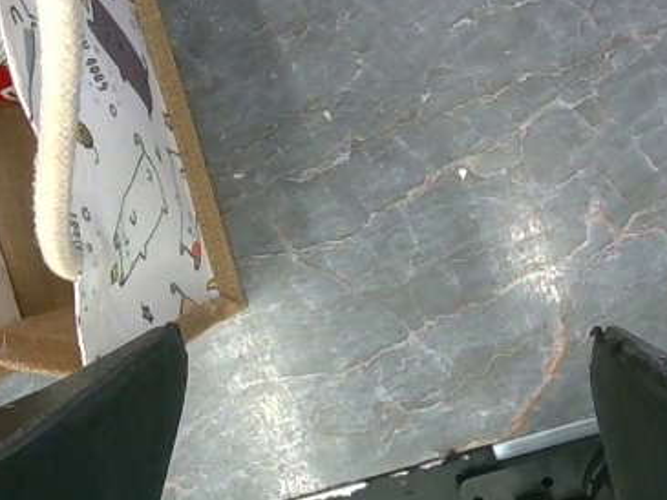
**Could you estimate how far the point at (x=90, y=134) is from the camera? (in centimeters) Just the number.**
28.4

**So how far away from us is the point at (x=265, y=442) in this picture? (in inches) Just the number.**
16.4

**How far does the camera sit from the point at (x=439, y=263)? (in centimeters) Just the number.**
39.0

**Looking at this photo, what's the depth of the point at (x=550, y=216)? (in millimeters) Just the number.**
378

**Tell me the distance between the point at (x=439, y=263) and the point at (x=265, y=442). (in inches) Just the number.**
5.7

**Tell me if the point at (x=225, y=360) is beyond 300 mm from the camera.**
yes

